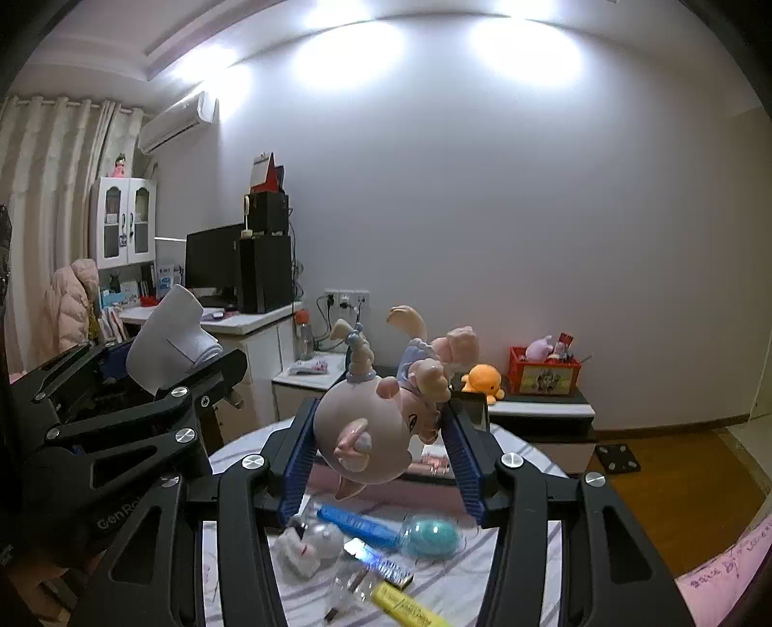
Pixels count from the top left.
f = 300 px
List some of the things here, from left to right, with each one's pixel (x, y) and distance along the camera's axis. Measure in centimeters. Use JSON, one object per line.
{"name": "black computer monitor", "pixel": [211, 262], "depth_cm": 149.0}
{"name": "black speaker", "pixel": [265, 284], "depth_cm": 129.2}
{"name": "black speaker", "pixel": [268, 214], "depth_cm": 123.7}
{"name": "teal plastic egg", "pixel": [425, 537], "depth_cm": 24.8}
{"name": "orange plush toy", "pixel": [482, 378], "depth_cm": 115.1}
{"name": "red toy box", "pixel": [524, 377], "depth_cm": 117.6}

